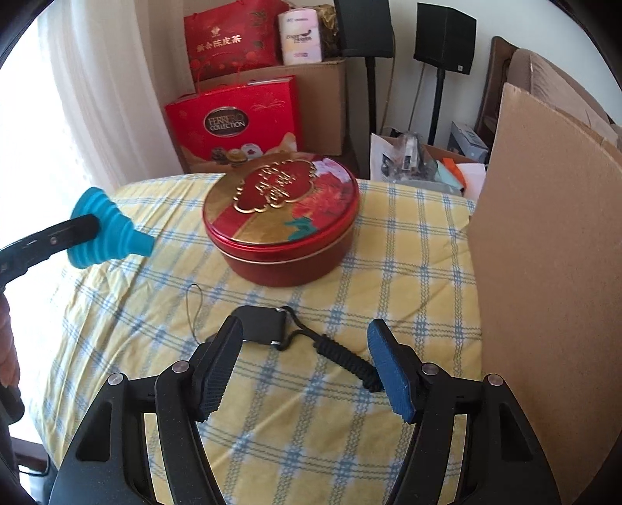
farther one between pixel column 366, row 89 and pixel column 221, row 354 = pixel column 366, row 89
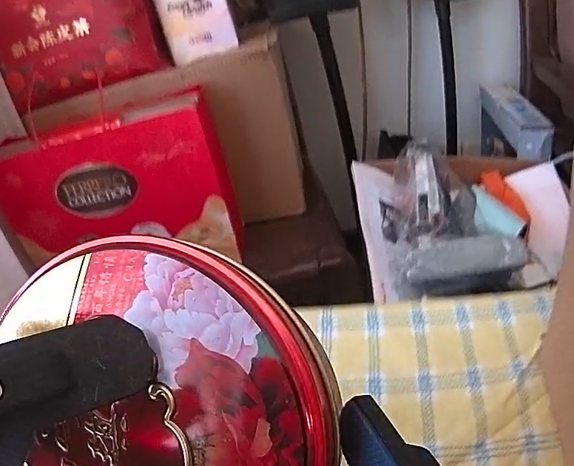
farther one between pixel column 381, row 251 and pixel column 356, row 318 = pixel column 381, row 251
